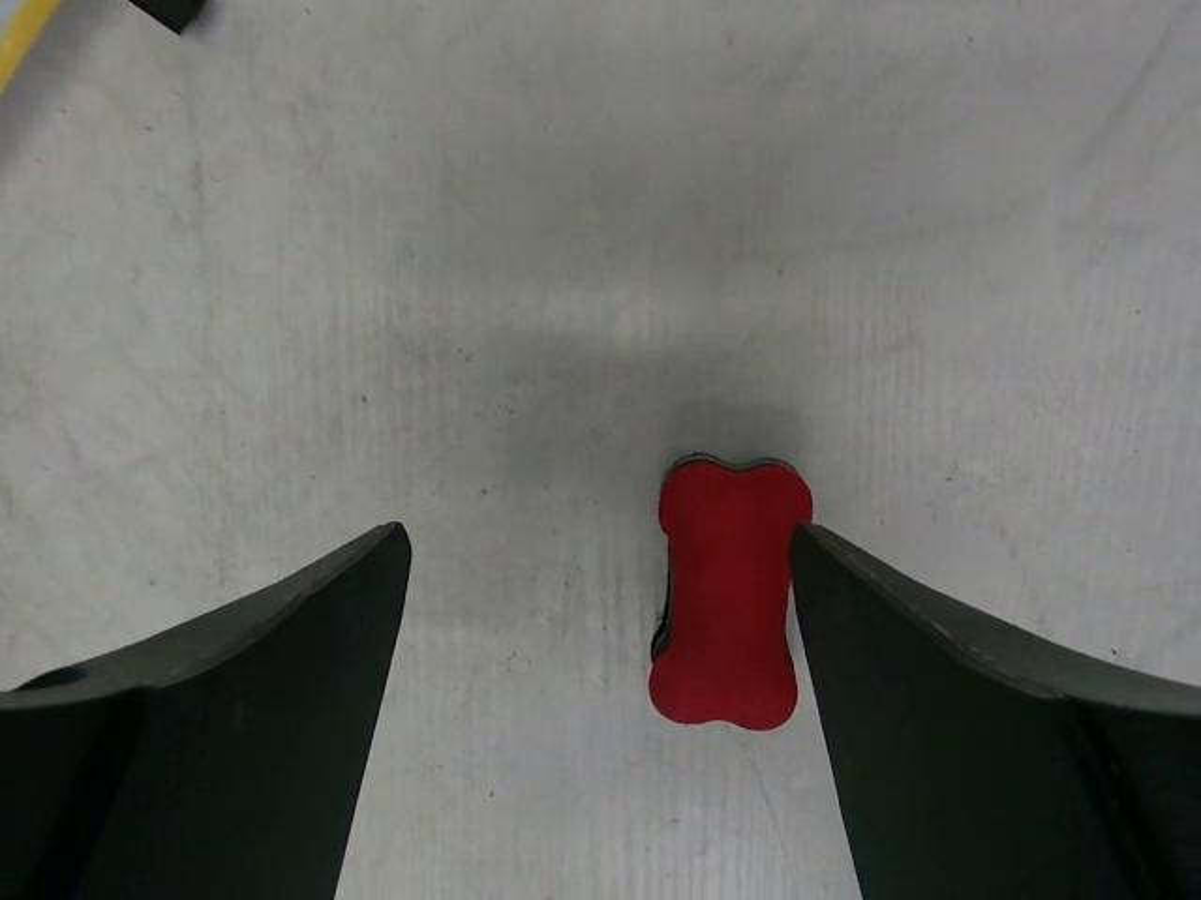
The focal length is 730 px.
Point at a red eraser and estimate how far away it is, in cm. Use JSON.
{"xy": [727, 516], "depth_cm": 18.4}
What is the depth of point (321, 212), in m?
0.207
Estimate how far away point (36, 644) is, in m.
0.243
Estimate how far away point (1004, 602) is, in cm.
19.8
